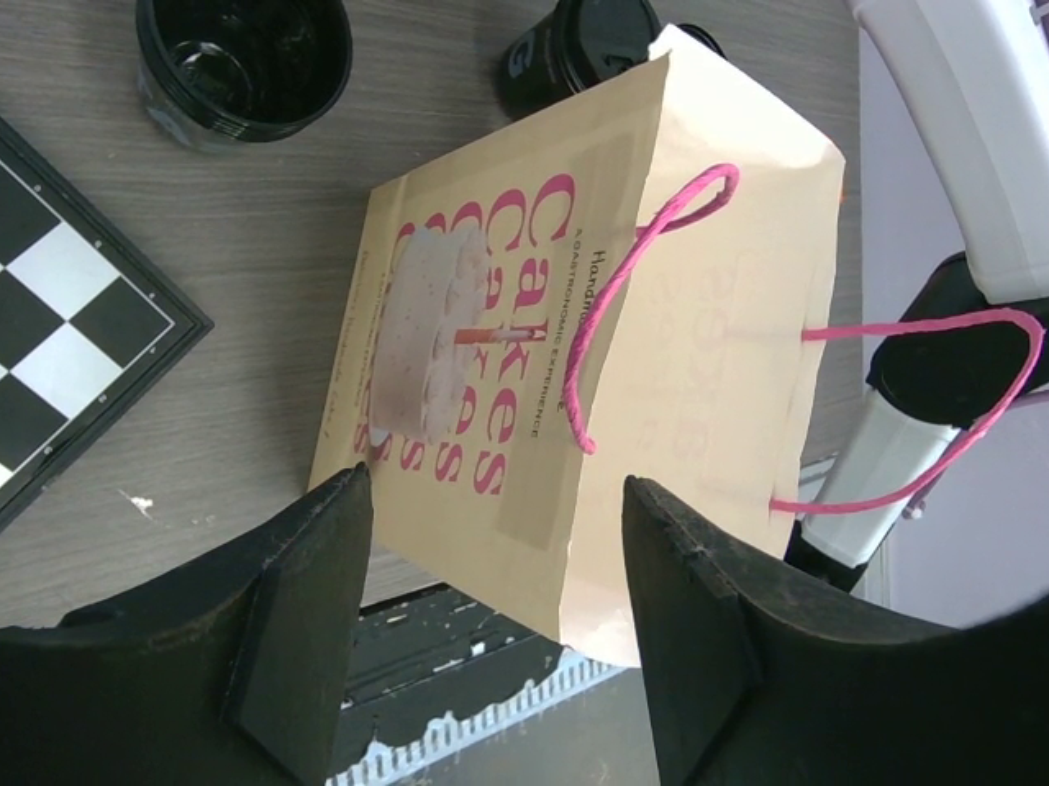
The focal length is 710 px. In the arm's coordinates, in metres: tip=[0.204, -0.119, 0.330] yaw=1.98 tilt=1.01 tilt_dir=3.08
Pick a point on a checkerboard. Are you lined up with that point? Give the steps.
Checkerboard: pixel (2, 323)
Spot straight below the gripper: (177, 419)
Gap right in the image ≈ -0.083 m
Gap up in the image ≈ 0.049 m
Image right, in the arm's axes = (cos(yaw), sin(yaw)) = (cos(1.98), sin(1.98)) = (-0.398, 0.917)
Image up, in the arm's axes = (-sin(yaw), cos(yaw)) = (-0.917, -0.398)
Move = gap right × image right + gap up × image up = -0.083 × (-0.398, 0.917) + 0.049 × (-0.917, -0.398) = (-0.012, -0.096) m
Goal = tip + move = (0.204, -0.119) + (-0.012, -0.096) = (0.192, -0.215) m
Length of the move = √((-0.012)² + (-0.096)²) = 0.097 m
Lined up (within 0.02 m)? 0.097 ≥ 0.02, so no
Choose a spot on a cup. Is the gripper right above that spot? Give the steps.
Cup: pixel (243, 58)
Spot straight below the gripper: (177, 419)
Gap right in the image ≈ 0.026 m
Gap up in the image ≈ 0.199 m
Image right, in the arm's axes = (cos(yaw), sin(yaw)) = (cos(1.98), sin(1.98)) = (-0.398, 0.917)
Image up, in the arm's axes = (-sin(yaw), cos(yaw)) = (-0.917, -0.398)
Move = gap right × image right + gap up × image up = 0.026 × (-0.398, 0.917) + 0.199 × (-0.917, -0.398) = (-0.193, -0.055) m
Goal = tip + move = (0.204, -0.119) + (-0.193, -0.055) = (0.011, -0.174) m
Length of the move = √((-0.193)² + (-0.055)²) = 0.201 m
Lined up (within 0.02 m)? 0.201 ≥ 0.02, so no
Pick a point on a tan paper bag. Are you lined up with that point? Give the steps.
Tan paper bag: pixel (499, 233)
Spot straight below the gripper: (177, 419)
Gap right in the image ≈ 0.098 m
Gap up in the image ≈ 0.088 m
Image right, in the arm's axes = (cos(yaw), sin(yaw)) = (cos(1.98), sin(1.98)) = (-0.398, 0.917)
Image up, in the arm's axes = (-sin(yaw), cos(yaw)) = (-0.917, -0.398)
Move = gap right × image right + gap up × image up = 0.098 × (-0.398, 0.917) + 0.088 × (-0.917, -0.398) = (-0.120, 0.055) m
Goal = tip + move = (0.204, -0.119) + (-0.120, 0.055) = (0.084, -0.064) m
Length of the move = √((-0.120)² + 0.055²) = 0.132 m
Lined up (within 0.02 m)? 0.132 ≥ 0.02, so no
